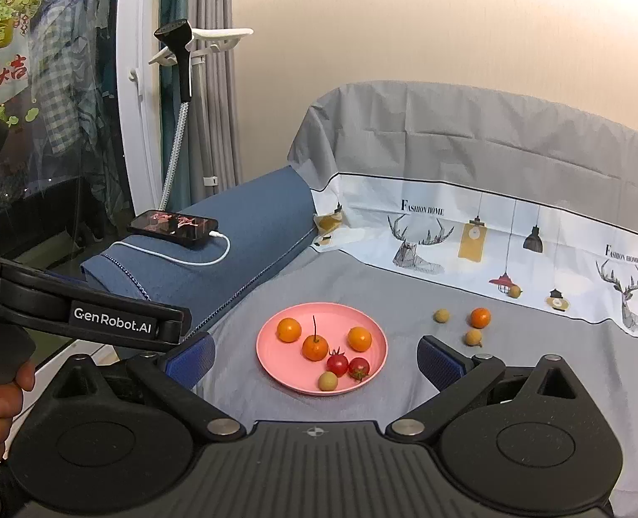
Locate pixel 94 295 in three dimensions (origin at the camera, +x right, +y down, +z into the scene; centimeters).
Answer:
(-8.8, 1.4, 10.0)

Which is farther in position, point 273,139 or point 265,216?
point 273,139

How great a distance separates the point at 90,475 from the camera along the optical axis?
0.109ft

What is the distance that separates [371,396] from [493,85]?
862mm

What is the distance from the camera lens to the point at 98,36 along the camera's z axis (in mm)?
963

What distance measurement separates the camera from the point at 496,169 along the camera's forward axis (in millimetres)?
666

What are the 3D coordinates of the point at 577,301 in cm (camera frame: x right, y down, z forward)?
(59.8, 9.5, 53.6)

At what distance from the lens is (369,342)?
18.35 inches

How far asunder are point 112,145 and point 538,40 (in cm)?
219.4

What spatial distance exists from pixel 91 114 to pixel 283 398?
1.648 metres

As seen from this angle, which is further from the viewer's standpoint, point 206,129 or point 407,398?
point 206,129

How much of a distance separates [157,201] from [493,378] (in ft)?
4.330

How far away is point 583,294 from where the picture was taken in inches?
21.53

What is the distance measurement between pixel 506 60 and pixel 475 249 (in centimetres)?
56.8

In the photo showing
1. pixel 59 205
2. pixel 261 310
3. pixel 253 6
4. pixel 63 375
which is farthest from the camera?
pixel 59 205

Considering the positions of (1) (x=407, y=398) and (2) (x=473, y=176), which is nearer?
(1) (x=407, y=398)

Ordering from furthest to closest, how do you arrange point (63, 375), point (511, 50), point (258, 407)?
point (511, 50)
point (258, 407)
point (63, 375)

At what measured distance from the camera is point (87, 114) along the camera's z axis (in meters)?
1.132

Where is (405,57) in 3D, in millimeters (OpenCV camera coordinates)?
(263, -609, 783)

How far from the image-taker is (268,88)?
1.038 metres

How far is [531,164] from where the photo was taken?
630 millimetres

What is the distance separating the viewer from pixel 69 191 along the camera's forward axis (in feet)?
4.437

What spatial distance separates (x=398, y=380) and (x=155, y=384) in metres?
0.412
